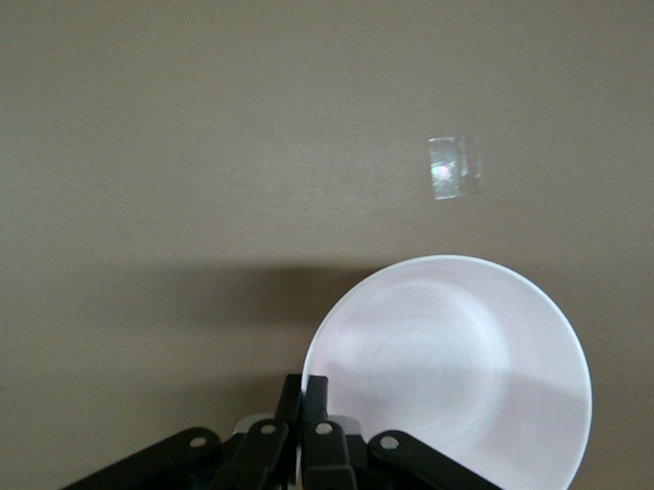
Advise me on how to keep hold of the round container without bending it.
Pinch its rim gently but firmly.
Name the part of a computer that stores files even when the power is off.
The hard drive or SSD.
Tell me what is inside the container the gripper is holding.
Nothing, it's empty.
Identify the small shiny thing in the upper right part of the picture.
It looks like a small piece of clear, shiny tape stuck to the surface.
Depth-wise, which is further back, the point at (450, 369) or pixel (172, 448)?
point at (450, 369)
